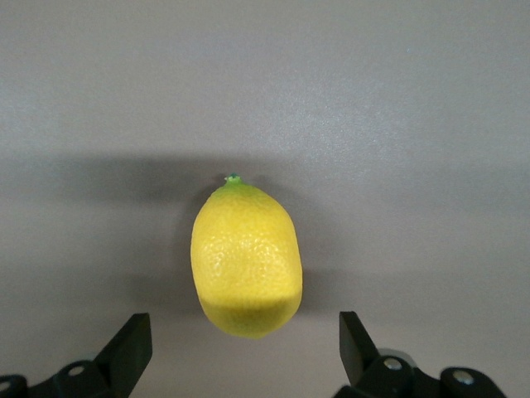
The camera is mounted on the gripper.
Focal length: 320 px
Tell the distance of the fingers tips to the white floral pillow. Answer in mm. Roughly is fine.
I can't find the white floral pillow in this picture.
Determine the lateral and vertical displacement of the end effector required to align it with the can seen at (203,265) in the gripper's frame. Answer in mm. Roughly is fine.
I can't tell, because I don't see any can.
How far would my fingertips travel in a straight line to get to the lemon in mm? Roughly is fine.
Roughly 33 mm
